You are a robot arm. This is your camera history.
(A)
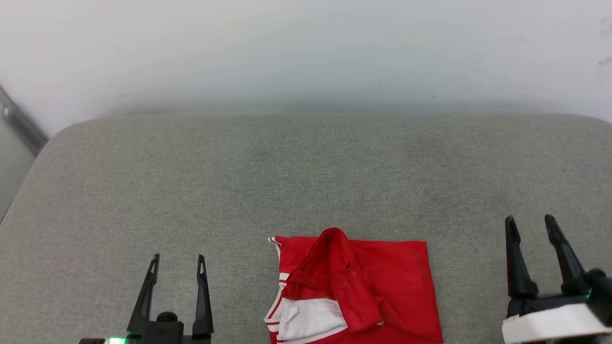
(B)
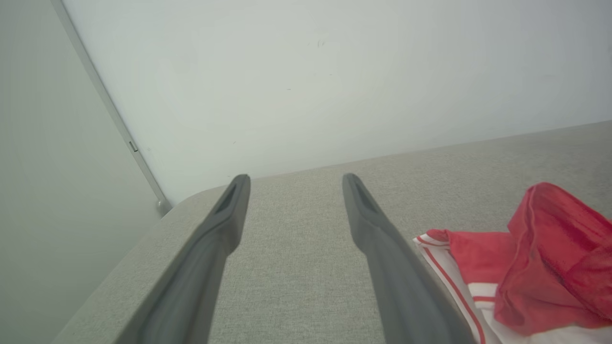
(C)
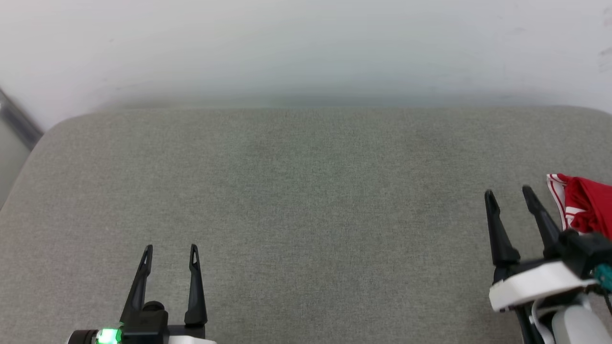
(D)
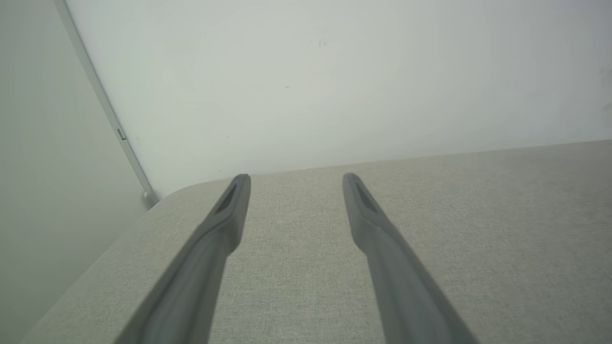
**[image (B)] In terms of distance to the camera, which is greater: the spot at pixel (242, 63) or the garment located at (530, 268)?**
Between the spot at pixel (242, 63) and the garment located at (530, 268), the greater distance from the camera belongs to the spot at pixel (242, 63).

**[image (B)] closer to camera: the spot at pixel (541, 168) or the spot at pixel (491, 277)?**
In the comparison between the spot at pixel (541, 168) and the spot at pixel (491, 277), the closer to the camera is the spot at pixel (491, 277).

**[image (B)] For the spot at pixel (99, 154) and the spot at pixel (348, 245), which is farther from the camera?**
Between the spot at pixel (348, 245) and the spot at pixel (99, 154), the one that lies farther from the camera is the spot at pixel (99, 154).

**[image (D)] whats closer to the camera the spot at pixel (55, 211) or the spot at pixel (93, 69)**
Of the spot at pixel (55, 211) and the spot at pixel (93, 69), the shallower in depth is the spot at pixel (55, 211).

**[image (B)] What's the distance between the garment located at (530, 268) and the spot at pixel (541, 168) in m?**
The garment located at (530, 268) and the spot at pixel (541, 168) sit about 0.274 m from each other.

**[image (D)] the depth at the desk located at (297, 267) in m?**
Relative to the camera, the desk located at (297, 267) sits at a depth of 0.275 m.

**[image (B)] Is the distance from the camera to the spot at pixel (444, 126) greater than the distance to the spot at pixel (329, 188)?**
yes

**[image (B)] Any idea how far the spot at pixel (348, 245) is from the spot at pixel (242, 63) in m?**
In the real scene, the spot at pixel (348, 245) and the spot at pixel (242, 63) are separated by 0.562 m, point to point.

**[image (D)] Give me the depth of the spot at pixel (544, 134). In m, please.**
The camera is separated from the spot at pixel (544, 134) by 0.629 m.

